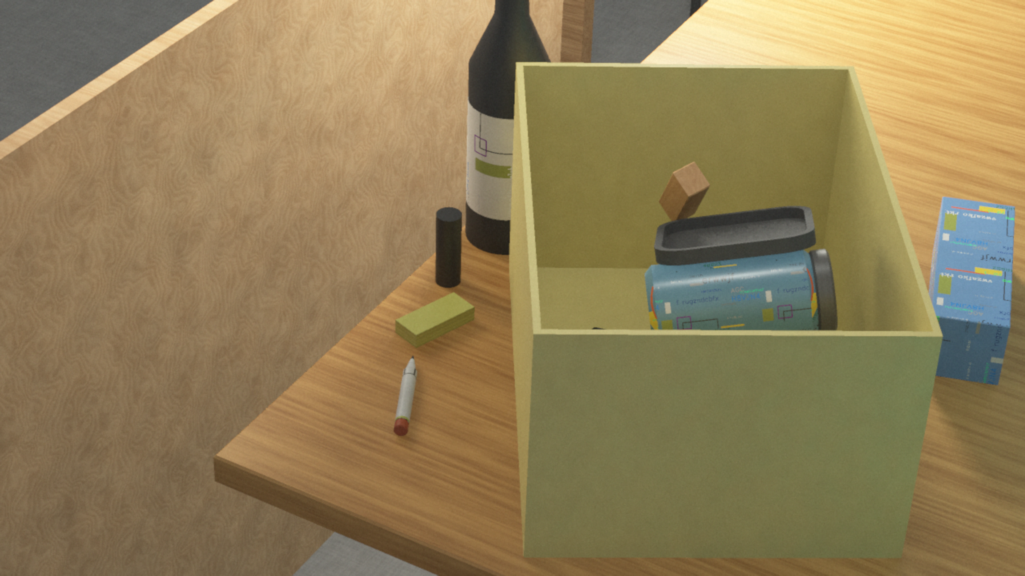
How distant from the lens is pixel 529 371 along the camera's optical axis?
5.138 feet

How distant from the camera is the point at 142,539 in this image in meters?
2.292

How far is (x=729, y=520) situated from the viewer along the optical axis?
1627 millimetres

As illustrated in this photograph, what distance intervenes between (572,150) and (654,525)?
0.409 meters

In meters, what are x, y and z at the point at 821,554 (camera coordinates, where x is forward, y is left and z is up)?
(1.651, -0.244, -0.211)

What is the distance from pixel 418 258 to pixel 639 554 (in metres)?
1.086

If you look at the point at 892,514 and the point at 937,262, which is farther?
the point at 937,262

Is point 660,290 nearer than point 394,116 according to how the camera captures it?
Yes

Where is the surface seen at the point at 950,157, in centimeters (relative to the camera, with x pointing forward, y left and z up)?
(215.2, -45.2, 13.5)

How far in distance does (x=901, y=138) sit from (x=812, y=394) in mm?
692

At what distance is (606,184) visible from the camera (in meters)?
1.911

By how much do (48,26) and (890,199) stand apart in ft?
8.003

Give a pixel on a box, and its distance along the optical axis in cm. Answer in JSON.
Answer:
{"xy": [972, 287], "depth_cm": 185.0}

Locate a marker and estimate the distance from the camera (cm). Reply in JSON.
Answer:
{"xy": [405, 399], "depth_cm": 178.2}

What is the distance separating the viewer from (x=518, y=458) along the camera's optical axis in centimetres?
174.2

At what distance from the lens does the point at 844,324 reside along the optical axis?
185.9 cm

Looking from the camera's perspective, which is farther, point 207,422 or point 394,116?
point 394,116

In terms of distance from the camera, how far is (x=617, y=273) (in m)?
1.960

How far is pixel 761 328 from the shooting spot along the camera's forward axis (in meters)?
1.628
